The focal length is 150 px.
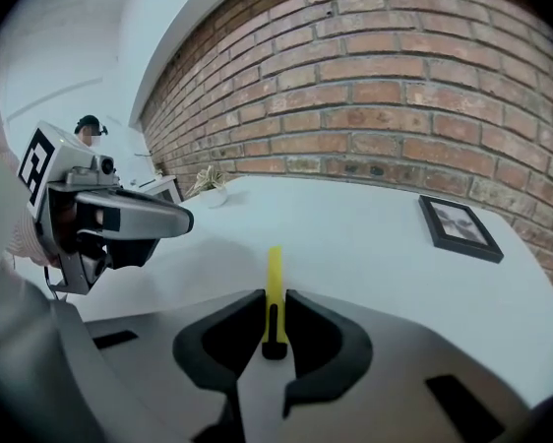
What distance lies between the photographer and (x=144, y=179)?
0.942 meters

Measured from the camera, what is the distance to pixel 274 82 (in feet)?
1.060

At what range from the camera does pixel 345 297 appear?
11.4 centimetres

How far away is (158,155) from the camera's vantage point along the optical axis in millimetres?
1083

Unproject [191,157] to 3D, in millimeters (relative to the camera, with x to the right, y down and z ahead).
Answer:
(-488, -369, 746)

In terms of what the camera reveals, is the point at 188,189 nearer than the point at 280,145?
No

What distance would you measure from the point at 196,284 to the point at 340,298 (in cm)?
15.2

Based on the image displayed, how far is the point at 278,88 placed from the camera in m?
0.326

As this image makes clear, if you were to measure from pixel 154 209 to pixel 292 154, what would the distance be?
0.387m

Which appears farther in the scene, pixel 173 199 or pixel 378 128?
pixel 173 199

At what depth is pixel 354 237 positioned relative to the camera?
0.178 m

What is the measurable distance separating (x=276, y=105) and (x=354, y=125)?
22.2cm

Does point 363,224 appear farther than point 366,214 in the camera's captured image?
No

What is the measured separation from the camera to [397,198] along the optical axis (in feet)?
0.820

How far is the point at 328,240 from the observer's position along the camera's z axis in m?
0.182

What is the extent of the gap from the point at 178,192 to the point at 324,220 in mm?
1306

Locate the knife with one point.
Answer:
[273,270]

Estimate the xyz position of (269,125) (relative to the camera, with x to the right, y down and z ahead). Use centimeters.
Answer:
(-2.3, -29.1, 40.4)
